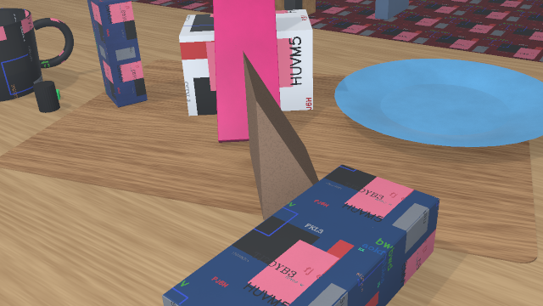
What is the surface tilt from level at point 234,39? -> About 53 deg.
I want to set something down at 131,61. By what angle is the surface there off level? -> About 90 deg.
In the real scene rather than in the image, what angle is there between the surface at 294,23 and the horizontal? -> About 0 deg.
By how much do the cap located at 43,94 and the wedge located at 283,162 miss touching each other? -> About 9.2 in.
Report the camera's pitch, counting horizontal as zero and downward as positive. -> About 29 deg.
